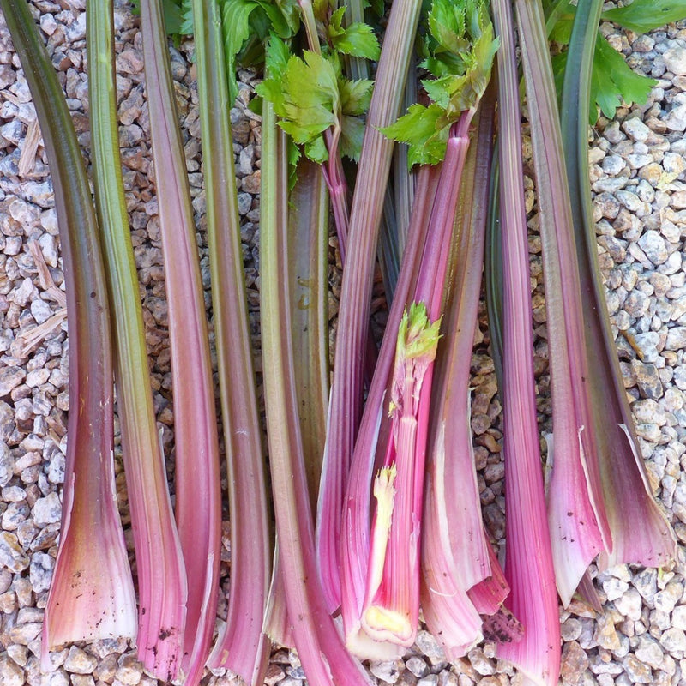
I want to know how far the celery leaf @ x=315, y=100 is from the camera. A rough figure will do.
46 cm.
